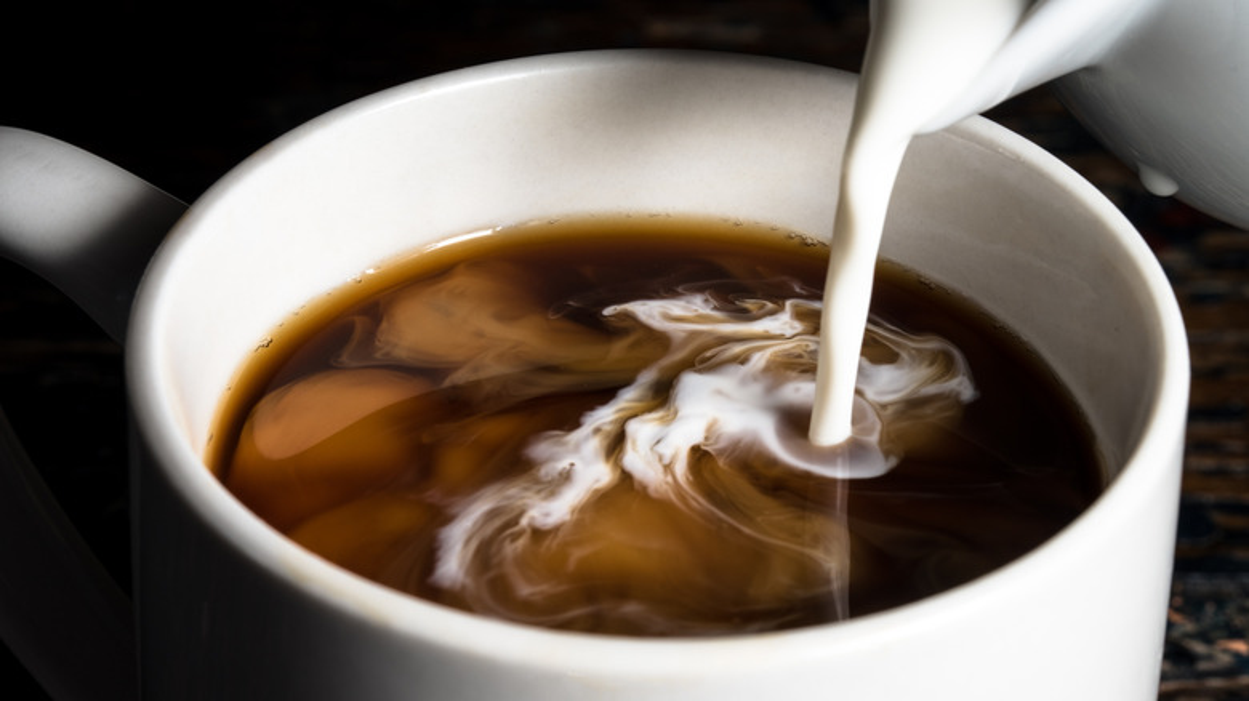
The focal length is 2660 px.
1. distance camera the mug rim at pixel (x=574, y=642)
Answer in centimetres.
20.7 cm.
2. What's the camera depth reading for pixel (x=124, y=202), in centimetres?
25.6 cm.
3. Tell me which of pixel (x=967, y=47) and pixel (x=623, y=63) is more distant from the lens.
Pixel (x=623, y=63).
4. Quick one: depth of pixel (x=282, y=373), in centimetres?
28.2 cm.
5. What is the true 3D distance from pixel (x=124, y=202) to the mug rim at pixel (x=574, y=642), in centimetres?
7.5 cm.
6. How far is pixel (x=967, y=47) located from pixel (x=623, y=63), in centimetres?
4.9 cm.
